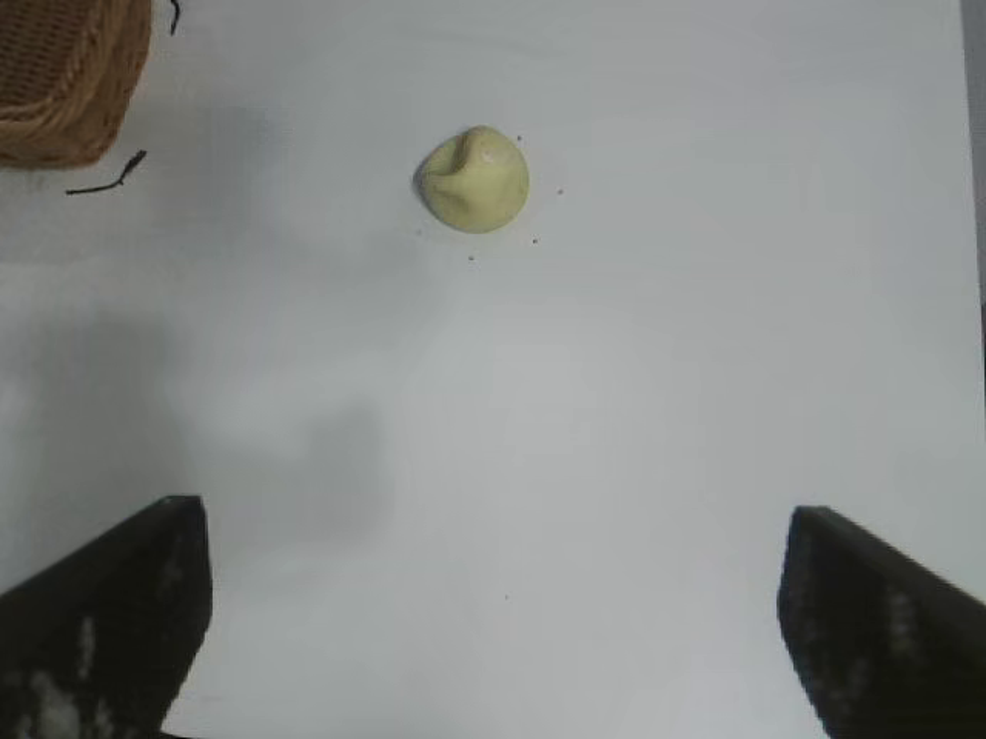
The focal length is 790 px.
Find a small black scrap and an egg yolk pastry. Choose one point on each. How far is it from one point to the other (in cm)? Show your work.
Small black scrap: at (131, 165), depth: about 45.2 cm
Egg yolk pastry: at (475, 180), depth: about 41.6 cm
Difference across the image: about 19.6 cm
Depth difference = 45.2 - 41.6 = 3.6 cm
Total distance = sqrt(difference across the image^2 + depth difference^2) = sqrt(19.6^2 + 3.6^2) = 19.9 cm
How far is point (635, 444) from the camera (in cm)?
40.4
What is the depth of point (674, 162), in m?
0.469
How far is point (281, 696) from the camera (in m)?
0.356
